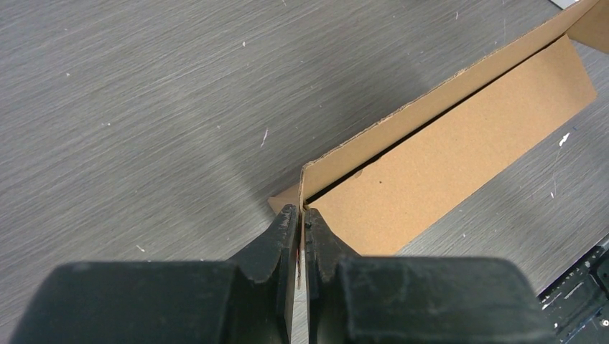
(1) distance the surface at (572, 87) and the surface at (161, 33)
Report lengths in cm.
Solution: Looks like 41.9 cm.
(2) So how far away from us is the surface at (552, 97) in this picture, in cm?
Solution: I'd estimate 23.9 cm.
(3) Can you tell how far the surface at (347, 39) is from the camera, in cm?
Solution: About 41.7 cm.
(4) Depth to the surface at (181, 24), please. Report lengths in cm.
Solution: Looks like 37.9 cm.
